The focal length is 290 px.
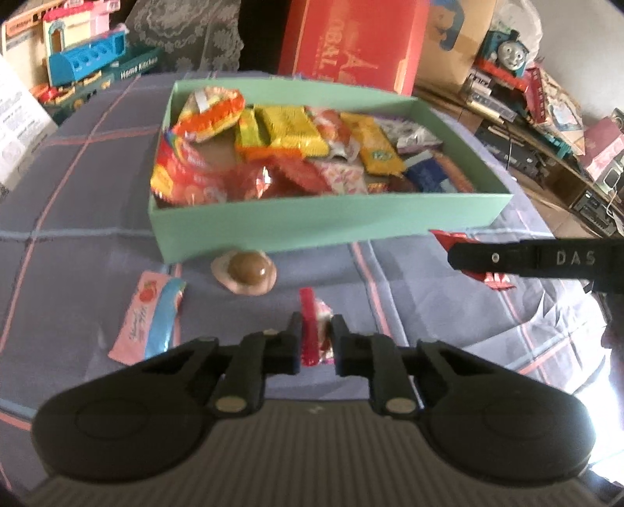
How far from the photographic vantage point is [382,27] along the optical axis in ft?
1.768

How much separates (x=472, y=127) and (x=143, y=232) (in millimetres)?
938

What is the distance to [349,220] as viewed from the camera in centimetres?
23.5

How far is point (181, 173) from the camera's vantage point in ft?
0.665

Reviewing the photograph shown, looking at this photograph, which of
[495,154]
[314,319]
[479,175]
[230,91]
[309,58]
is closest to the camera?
[314,319]

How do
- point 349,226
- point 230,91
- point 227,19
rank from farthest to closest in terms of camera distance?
point 227,19
point 230,91
point 349,226

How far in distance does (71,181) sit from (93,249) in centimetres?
11.8

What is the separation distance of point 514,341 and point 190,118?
1.319 ft

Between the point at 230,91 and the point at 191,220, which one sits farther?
the point at 230,91

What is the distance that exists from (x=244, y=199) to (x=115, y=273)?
0.397ft

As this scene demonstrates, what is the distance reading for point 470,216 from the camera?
296 mm

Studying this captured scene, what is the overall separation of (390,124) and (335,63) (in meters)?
0.313

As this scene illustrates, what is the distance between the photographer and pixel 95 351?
14.9 cm

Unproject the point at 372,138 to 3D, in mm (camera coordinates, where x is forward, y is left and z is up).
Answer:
(360, -76, 147)

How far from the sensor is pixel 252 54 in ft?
2.497

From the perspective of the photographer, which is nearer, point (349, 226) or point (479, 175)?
point (349, 226)

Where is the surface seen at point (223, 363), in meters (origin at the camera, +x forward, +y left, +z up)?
(0.086, 0.030, -0.037)

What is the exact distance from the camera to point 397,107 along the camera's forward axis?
42.3 centimetres

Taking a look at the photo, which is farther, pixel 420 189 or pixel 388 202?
pixel 420 189

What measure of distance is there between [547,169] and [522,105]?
1.250 feet

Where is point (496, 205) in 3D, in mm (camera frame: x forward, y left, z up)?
(299, -220, 53)

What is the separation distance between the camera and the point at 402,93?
2.114 ft

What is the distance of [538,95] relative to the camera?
67.5 centimetres
